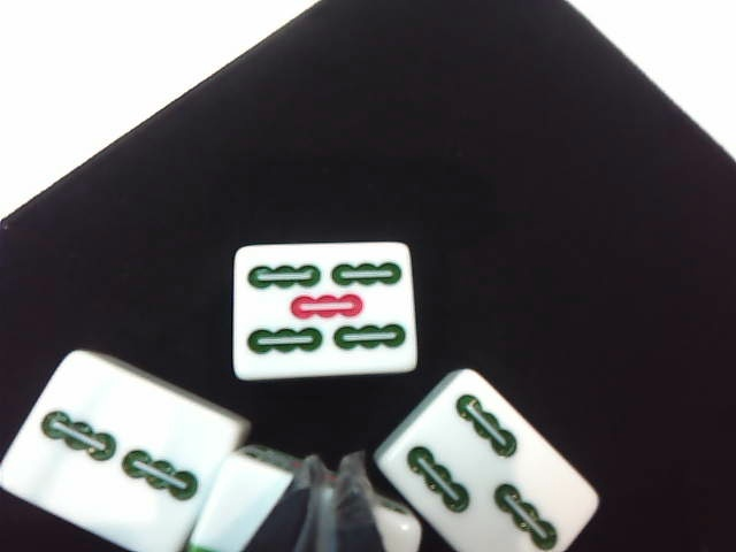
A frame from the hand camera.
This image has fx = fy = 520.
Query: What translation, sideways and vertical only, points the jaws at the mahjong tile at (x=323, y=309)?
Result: Translate 0.4 centimetres left and 1.1 centimetres up.
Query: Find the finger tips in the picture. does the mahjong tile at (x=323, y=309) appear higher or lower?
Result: In the picture, the mahjong tile at (x=323, y=309) appears higher than the finger tips.
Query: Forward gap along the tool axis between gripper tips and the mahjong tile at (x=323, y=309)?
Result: 4.3 centimetres from the fingertips.
